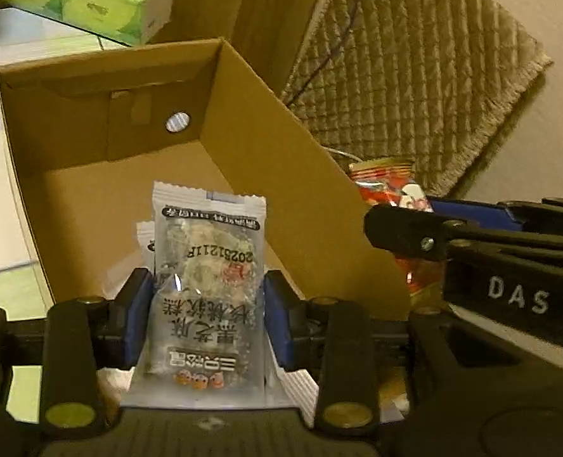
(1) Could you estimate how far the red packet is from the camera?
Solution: About 8.7 in.
